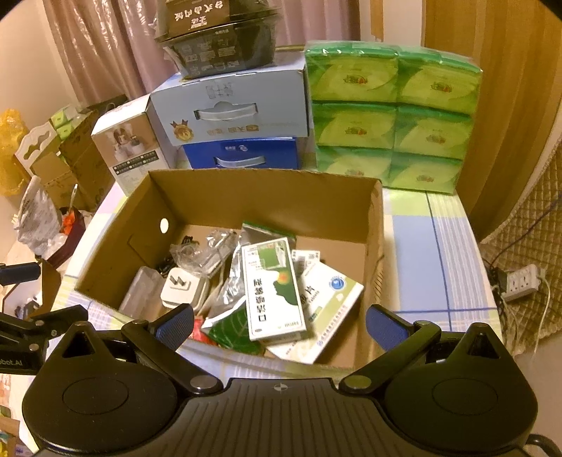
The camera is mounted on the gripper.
<question>Please identify which of pixel (364,171) and pixel (259,254) is nearest the camera.</question>
<answer>pixel (259,254)</answer>
<question>Compute the depth of pixel (69,128) in camera coordinates.</question>
<answer>39.5 in</answer>
<question>in the picture how much farther away pixel (237,134) is than pixel (292,338)</question>
<answer>7.4 in</answer>
<question>I'd like the distance from the camera to pixel (303,211).</question>
<answer>14.7 in</answer>
<question>Find the depth of pixel (501,196).</question>
<answer>26.3 in</answer>
